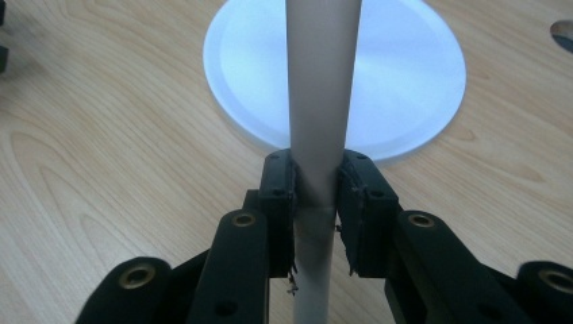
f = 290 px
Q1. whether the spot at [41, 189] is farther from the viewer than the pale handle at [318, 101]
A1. yep

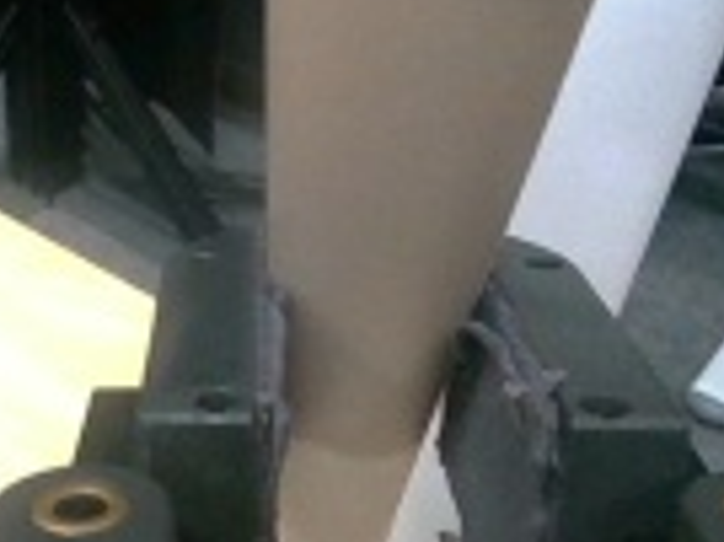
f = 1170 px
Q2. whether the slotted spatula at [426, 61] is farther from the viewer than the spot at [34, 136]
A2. nope

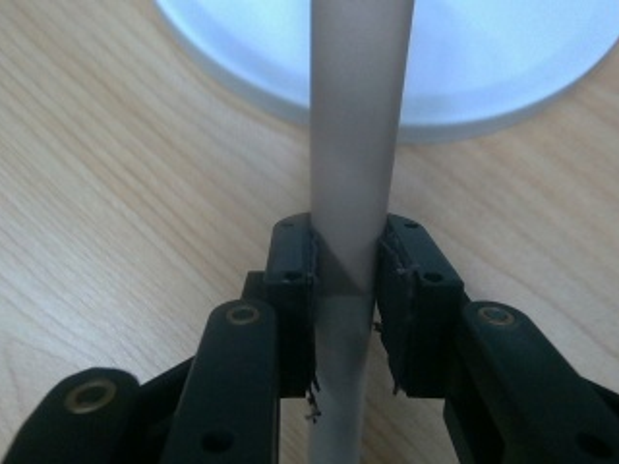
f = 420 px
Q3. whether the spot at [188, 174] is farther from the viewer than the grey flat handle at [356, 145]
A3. yep

